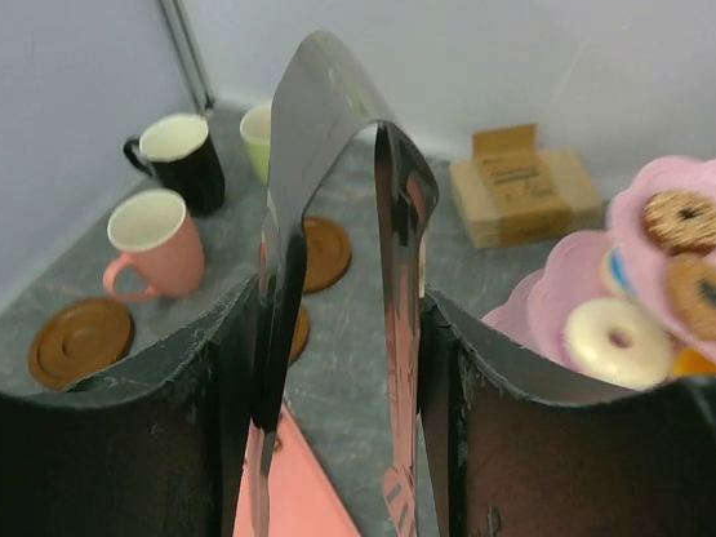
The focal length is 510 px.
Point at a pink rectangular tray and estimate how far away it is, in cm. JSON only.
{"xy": [307, 507], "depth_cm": 41.5}
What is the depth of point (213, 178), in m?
0.63
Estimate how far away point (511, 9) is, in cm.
54.3
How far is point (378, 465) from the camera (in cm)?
43.4
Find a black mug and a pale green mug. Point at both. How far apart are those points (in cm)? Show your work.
Black mug: pixel (176, 152), depth ~ 62.2 cm
Pale green mug: pixel (256, 124), depth ~ 63.1 cm
Gap across the image ~ 10.4 cm
Depth gap = 63.1 - 62.2 = 0.9 cm
Total distance = sqrt(gap across the image**2 + depth gap**2) = sqrt(10.4**2 + 0.9**2) = 10.4 cm
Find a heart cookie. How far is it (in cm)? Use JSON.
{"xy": [711, 298], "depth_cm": 27.0}
